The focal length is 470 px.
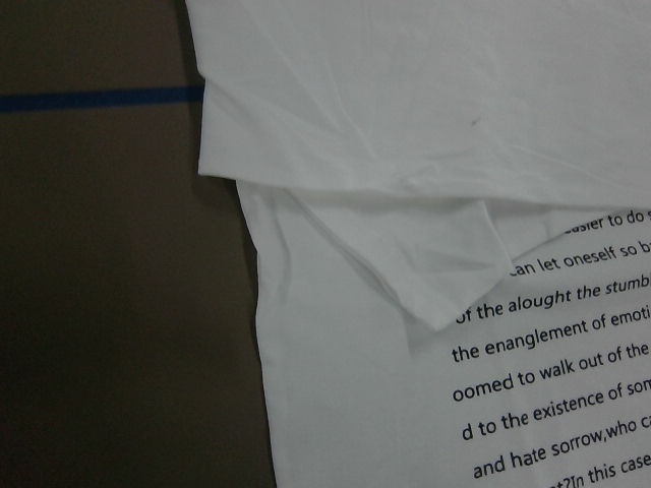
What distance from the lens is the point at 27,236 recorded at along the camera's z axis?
23.7cm

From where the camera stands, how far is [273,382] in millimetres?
250

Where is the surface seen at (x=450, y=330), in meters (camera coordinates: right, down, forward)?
(0.072, 0.049, 0.274)

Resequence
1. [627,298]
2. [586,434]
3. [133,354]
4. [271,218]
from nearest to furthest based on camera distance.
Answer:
1. [133,354]
2. [271,218]
3. [586,434]
4. [627,298]

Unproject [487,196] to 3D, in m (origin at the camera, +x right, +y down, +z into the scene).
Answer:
(0.100, -0.031, 0.294)

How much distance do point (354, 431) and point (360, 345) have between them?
0.046 m

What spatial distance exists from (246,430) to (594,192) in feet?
0.871

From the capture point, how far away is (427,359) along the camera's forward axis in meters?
0.269

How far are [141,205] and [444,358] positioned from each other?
0.187 m

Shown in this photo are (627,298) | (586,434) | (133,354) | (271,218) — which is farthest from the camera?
(627,298)

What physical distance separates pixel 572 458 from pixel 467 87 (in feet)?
0.775

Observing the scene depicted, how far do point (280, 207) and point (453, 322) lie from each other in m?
0.120

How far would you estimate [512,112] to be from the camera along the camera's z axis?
0.311 meters

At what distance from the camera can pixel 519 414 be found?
27.7 centimetres

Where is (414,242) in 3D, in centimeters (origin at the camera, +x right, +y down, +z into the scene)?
(5.2, -0.3, 27.8)

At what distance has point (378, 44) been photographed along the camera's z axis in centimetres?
29.5

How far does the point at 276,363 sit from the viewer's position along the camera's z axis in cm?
25.1

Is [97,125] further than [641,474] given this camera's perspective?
No

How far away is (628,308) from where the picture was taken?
1.011ft

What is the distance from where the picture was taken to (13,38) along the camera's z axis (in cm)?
24.9

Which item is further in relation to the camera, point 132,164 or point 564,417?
point 564,417

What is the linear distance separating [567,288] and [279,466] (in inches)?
7.99

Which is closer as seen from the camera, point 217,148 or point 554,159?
point 217,148
